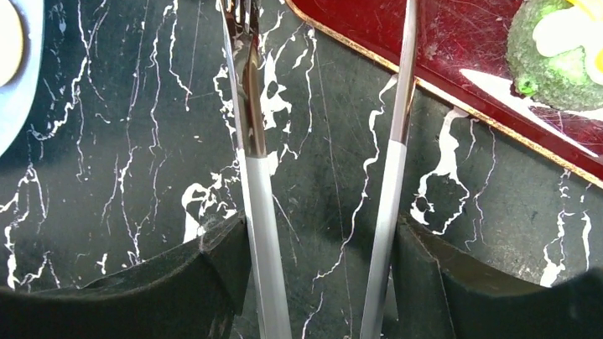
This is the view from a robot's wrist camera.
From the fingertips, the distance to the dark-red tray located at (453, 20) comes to 0.10 meters.
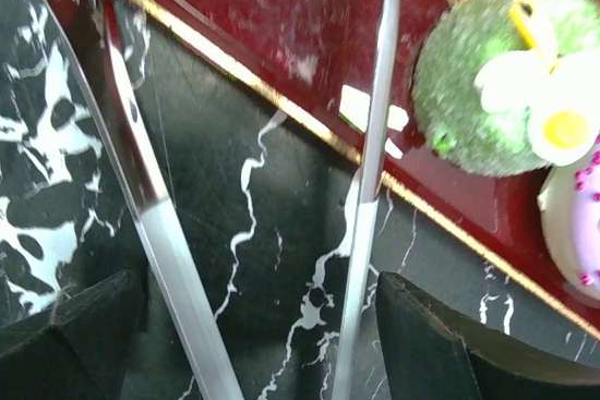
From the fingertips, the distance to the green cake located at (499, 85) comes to 0.09 meters.
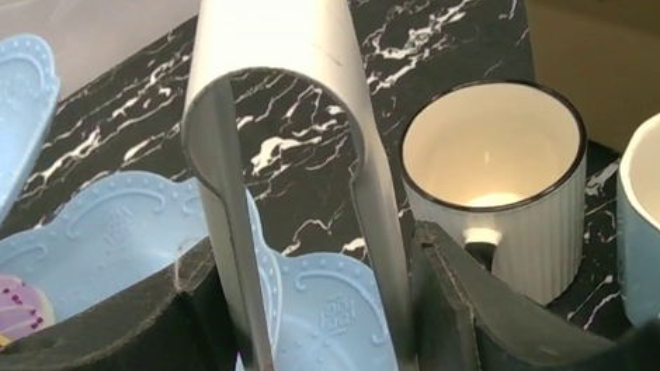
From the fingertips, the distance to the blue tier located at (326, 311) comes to 0.21 meters.
